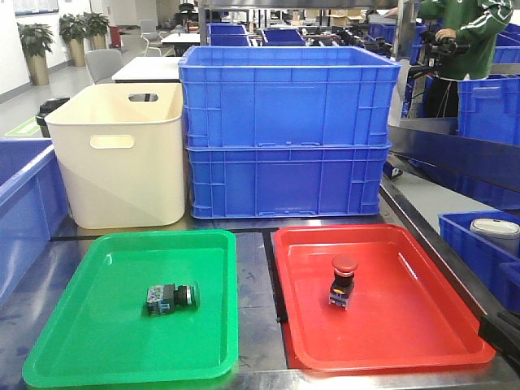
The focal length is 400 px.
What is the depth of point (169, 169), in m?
0.782
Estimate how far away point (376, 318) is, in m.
0.608
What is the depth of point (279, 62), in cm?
102.0
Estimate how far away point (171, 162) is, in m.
0.779
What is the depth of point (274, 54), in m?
1.017
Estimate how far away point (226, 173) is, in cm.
83.0
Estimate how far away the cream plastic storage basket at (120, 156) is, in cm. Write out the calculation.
Real span ≈ 24.1 cm
Opposite edges: (56, 157), (183, 154)
Span in pixels = √((183 - 56)² + (157 - 154)²) = 127 px
Distance = focal length · real span / span in pixels = 400 · 24.1 / 127 = 75.9 cm
